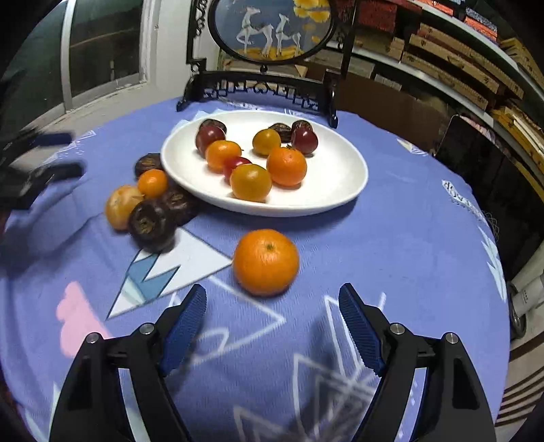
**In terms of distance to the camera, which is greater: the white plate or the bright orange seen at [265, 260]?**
the white plate

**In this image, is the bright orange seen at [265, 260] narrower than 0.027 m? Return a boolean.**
false

